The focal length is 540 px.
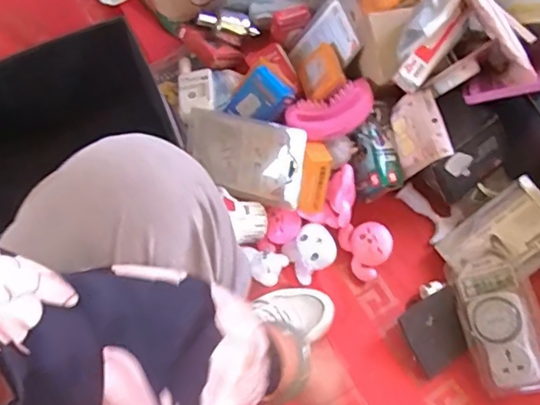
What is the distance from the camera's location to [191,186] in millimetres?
397

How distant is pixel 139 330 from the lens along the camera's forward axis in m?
0.311

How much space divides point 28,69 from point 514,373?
2.652 ft

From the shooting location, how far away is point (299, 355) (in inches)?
18.42

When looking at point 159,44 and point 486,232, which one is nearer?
point 486,232

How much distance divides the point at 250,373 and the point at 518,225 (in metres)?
0.555

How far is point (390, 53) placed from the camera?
31.50 inches

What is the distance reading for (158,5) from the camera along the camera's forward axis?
3.051ft

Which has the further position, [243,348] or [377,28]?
[377,28]

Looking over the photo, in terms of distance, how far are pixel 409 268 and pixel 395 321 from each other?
103 mm

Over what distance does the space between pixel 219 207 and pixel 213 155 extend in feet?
1.341

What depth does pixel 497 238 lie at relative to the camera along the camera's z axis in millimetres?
786

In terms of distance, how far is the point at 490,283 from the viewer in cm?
77.2

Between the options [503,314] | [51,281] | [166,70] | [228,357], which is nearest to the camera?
[51,281]

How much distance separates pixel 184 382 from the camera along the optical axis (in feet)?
1.143

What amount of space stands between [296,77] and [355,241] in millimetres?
288

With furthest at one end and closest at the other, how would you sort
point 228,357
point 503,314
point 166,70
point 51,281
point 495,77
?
1. point 166,70
2. point 495,77
3. point 503,314
4. point 228,357
5. point 51,281

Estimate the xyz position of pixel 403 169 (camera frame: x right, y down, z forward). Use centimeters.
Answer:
(19.9, -4.9, 79.8)

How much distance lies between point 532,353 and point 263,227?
410mm

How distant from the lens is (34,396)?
0.750ft

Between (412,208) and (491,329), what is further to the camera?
(412,208)

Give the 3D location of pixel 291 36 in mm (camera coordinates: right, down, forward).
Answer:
(38, -286, 924)

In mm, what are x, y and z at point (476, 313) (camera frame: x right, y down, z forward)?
(293, 157, 759)
